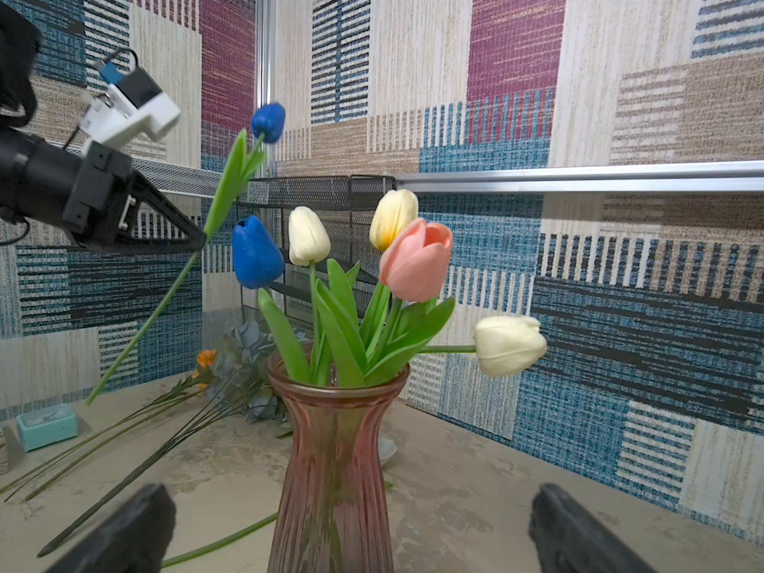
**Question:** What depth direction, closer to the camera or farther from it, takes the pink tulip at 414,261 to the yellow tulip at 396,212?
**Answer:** farther

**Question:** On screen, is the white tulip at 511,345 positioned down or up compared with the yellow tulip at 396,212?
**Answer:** down

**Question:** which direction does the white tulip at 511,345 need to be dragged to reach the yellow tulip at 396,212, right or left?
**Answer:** left

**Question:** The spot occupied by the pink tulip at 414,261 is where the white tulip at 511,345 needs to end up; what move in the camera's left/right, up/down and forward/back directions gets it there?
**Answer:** left: 0.067m, up: 0.043m, back: 0.048m

